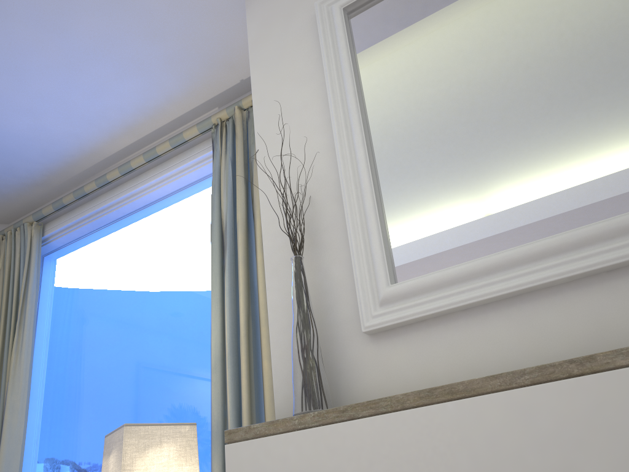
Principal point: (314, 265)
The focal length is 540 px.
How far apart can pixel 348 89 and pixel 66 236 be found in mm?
1849

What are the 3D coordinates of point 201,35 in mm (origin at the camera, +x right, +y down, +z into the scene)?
(-392, -797, 1892)

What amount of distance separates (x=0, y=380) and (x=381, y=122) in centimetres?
211

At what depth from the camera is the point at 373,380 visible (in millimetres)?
1093

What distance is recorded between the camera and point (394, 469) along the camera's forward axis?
0.91m

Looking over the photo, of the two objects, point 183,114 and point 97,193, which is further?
point 97,193

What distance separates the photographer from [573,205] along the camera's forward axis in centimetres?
98

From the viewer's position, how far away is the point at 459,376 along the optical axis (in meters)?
1.00

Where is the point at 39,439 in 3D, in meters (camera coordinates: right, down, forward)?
(-1.18, 0.74, 2.33)

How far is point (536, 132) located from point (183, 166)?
1530 mm

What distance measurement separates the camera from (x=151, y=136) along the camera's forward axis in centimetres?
235

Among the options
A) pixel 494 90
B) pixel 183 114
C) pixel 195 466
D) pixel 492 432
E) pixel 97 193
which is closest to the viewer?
pixel 492 432

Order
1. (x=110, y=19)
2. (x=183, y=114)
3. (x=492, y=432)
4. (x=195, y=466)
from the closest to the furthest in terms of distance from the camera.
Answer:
(x=492, y=432) → (x=195, y=466) → (x=110, y=19) → (x=183, y=114)

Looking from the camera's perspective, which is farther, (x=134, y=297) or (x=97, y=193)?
(x=97, y=193)

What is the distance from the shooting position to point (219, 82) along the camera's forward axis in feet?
6.90

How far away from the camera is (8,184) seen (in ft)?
8.38

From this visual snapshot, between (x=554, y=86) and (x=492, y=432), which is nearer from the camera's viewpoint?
(x=492, y=432)

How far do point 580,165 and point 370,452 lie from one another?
2.10 ft

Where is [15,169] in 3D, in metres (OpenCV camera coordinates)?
(-1.35, -0.43, 2.46)

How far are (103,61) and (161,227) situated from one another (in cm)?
69

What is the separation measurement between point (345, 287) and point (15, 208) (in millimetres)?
2240

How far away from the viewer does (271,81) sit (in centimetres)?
153

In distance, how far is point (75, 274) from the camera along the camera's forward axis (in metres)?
2.56
